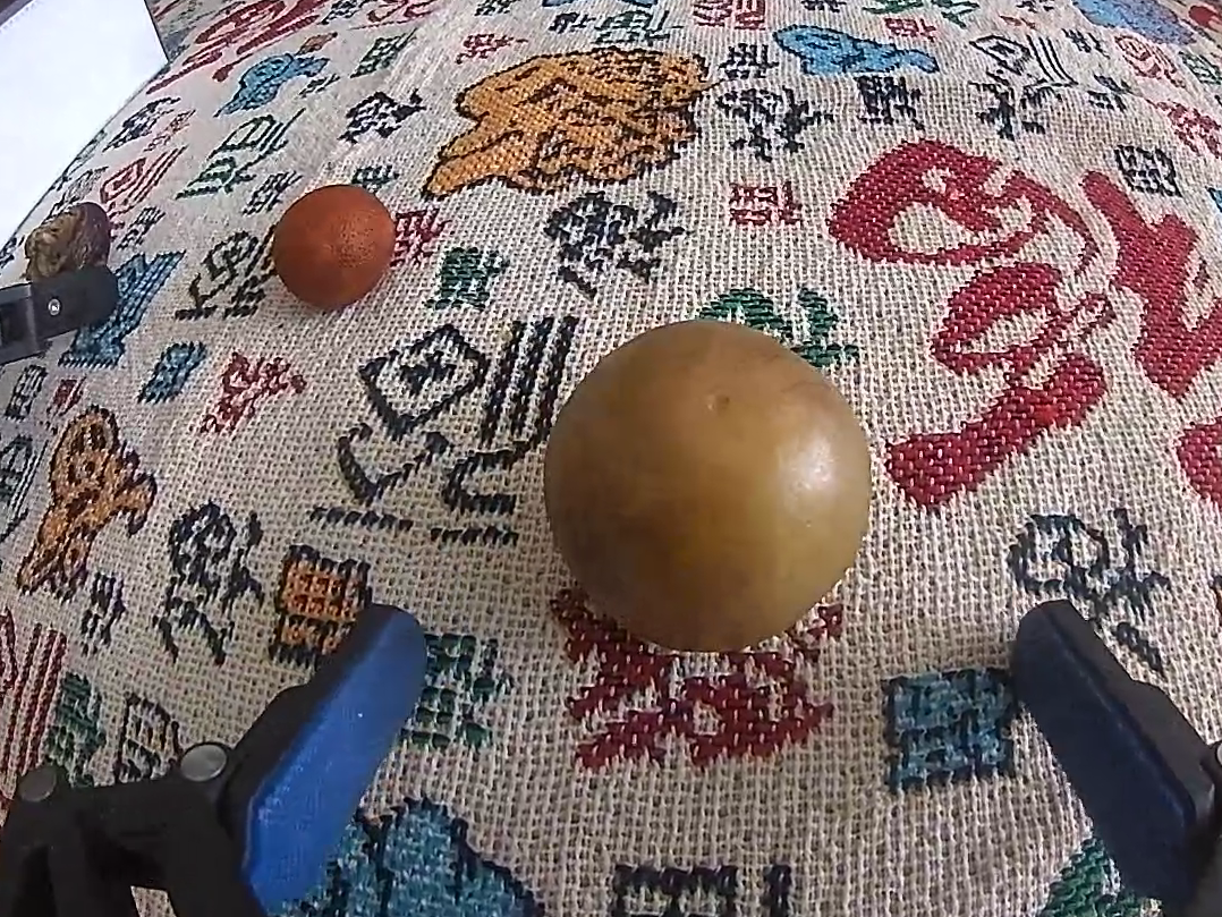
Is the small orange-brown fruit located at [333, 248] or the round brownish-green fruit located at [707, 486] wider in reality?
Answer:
the round brownish-green fruit
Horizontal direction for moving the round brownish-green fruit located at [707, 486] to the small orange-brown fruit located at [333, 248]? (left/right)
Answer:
left
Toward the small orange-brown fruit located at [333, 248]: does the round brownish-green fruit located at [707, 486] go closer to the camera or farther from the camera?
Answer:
farther
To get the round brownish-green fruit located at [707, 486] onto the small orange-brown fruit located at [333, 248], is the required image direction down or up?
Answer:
up
